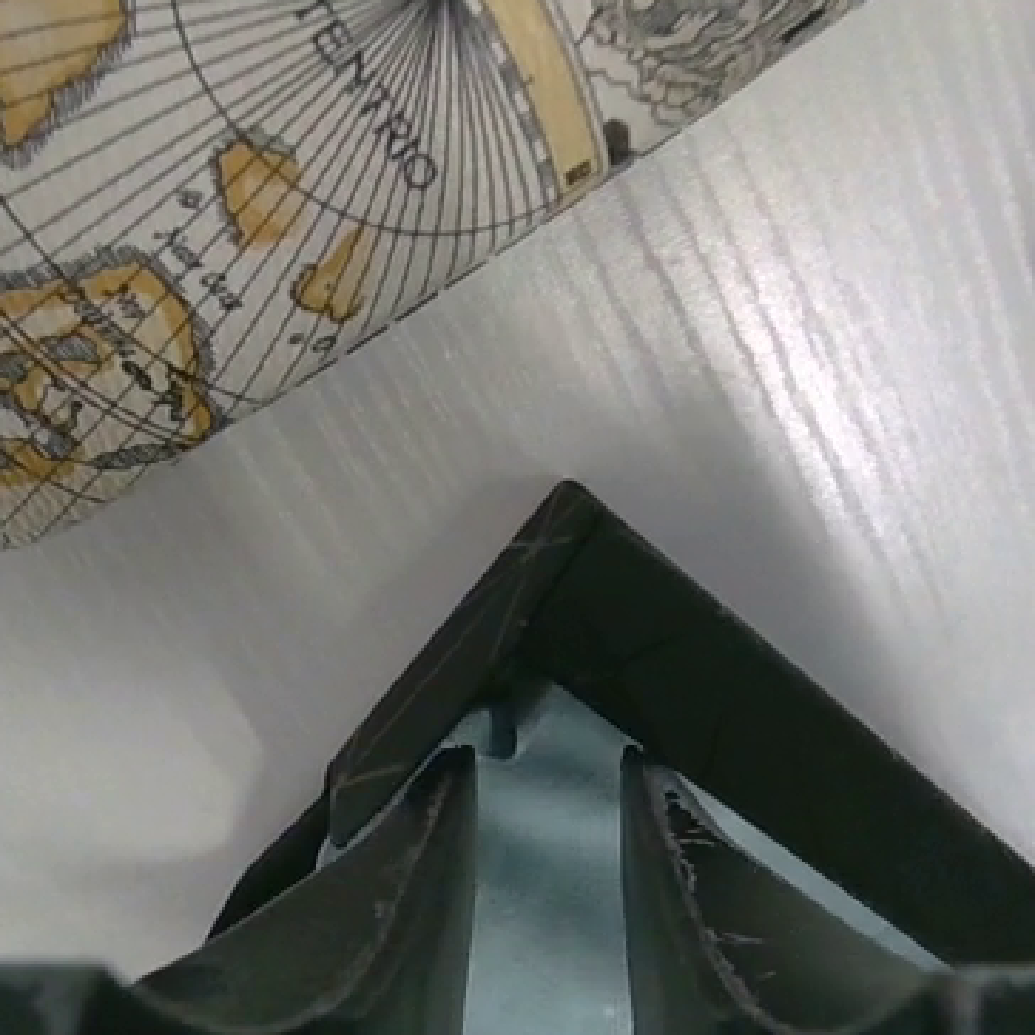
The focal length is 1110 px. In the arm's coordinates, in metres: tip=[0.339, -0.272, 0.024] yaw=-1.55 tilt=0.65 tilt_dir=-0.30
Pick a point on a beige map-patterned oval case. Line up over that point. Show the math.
Beige map-patterned oval case: pixel (4, 220)
Where the gripper would land: (537, 758)
Gap right in the picture ~ -0.053 m
Gap up in the picture ~ 0.067 m
Picture right, in the arm's axes = (cos(yaw), sin(yaw)) = (cos(-1.55), sin(-1.55)) = (0.021, -1.000)
Picture up, in the arm's axes = (-sin(yaw), cos(yaw)) = (1.000, 0.021)
Move = gap right * picture right + gap up * picture up = -0.053 * (0.021, -1.000) + 0.067 * (1.000, 0.021) = (0.066, 0.054) m
New position = tip + move = (0.339, -0.272) + (0.066, 0.054) = (0.405, -0.218) m
Distance to move = sqrt(0.066**2 + 0.054**2) = 0.085 m
Lined up before the move (within 0.02 m)? 0.085 >= 0.02, so no
